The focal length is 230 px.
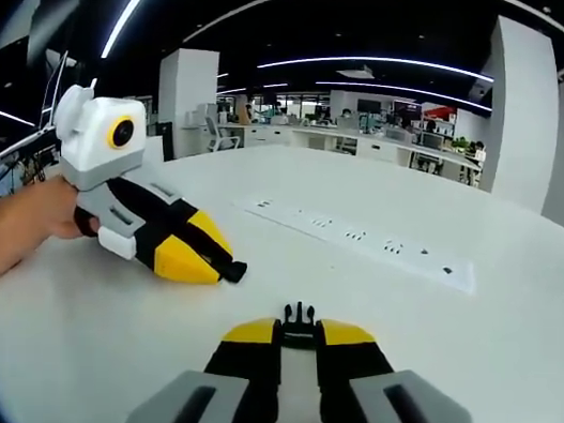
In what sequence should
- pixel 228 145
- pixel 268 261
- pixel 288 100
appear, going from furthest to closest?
pixel 288 100, pixel 228 145, pixel 268 261

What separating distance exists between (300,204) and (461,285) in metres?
0.228

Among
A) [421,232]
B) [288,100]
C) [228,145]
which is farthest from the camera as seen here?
[288,100]

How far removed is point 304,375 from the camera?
0.096 meters

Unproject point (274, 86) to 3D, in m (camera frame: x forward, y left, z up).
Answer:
(4.938, 0.231, 3.087)

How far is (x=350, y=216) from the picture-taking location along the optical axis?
0.279 m

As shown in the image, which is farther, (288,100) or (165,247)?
(288,100)

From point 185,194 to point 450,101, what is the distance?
20.588 ft

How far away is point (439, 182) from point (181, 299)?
2.101ft

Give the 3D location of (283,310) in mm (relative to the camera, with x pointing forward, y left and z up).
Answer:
(140, 0, -66)

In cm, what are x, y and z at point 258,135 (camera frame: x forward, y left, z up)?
(274.9, 30.8, 96.8)

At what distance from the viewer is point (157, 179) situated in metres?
0.199

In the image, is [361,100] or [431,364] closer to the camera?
[431,364]

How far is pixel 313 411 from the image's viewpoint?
0.246 feet

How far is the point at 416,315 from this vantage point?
0.127m

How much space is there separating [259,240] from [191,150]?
185.57 inches

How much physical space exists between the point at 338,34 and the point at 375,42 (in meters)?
0.672

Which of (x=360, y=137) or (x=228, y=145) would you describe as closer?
(x=360, y=137)

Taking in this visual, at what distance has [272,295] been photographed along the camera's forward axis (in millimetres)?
154

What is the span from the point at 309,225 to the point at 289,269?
0.084 metres

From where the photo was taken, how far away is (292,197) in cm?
33.7

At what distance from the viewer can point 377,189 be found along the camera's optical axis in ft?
1.312

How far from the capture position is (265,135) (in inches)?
105.62
